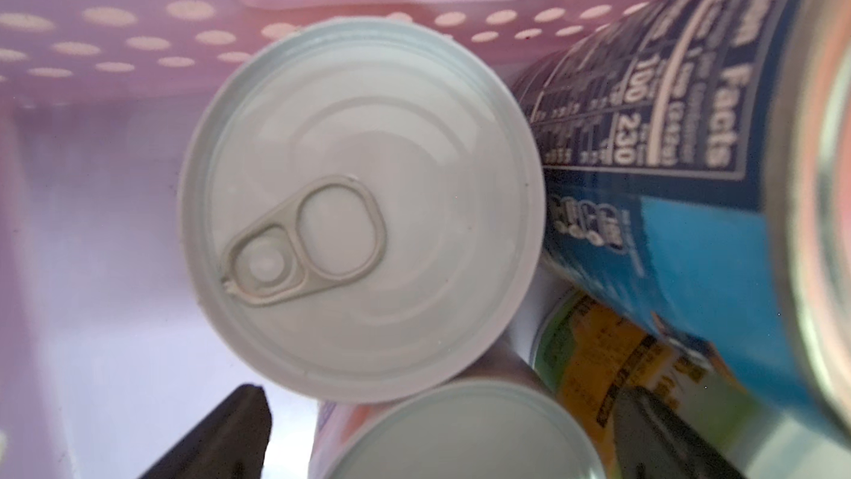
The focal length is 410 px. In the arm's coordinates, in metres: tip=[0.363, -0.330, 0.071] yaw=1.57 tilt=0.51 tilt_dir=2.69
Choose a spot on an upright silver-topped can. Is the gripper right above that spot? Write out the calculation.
Upright silver-topped can: pixel (453, 469)
Where the gripper would land: (440, 410)
Error right in the picture ≈ 0.002 m
Error up in the picture ≈ -0.011 m
Picture right, in the arm's axes = (cos(yaw), sin(yaw)) = (cos(1.57), sin(1.57)) = (0.001, 1.000)
Picture up, in the arm's axes = (-sin(yaw), cos(yaw)) = (-1.000, 0.001)
Move = error right · picture right + error up · picture up = 0.002 · (0.001, 1.000) + (-0.011) · (-1.000, 0.001) = (0.011, 0.002) m
Goal = tip + move = (0.363, -0.330) + (0.011, 0.002) = (0.374, -0.328) m
Length of the move = √(0.011² + 0.002²) = 0.011 m
Lined up (within 0.02 m)? 0.011 < 0.02, so yes
